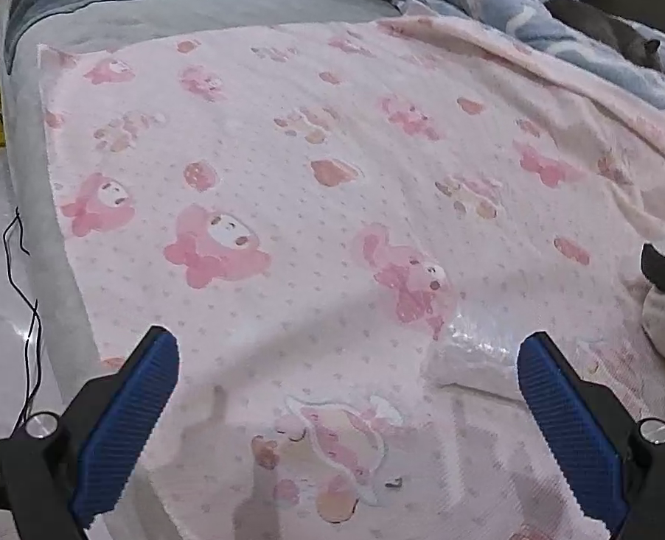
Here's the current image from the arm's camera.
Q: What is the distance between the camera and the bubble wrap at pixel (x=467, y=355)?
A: 185 mm
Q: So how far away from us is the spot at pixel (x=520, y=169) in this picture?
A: 338 mm
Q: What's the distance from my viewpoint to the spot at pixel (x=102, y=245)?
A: 241 mm
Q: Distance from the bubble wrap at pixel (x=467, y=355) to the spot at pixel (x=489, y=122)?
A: 291 mm
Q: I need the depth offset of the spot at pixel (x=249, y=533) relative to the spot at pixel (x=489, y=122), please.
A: -249 mm
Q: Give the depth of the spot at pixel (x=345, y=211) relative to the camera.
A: 272 mm
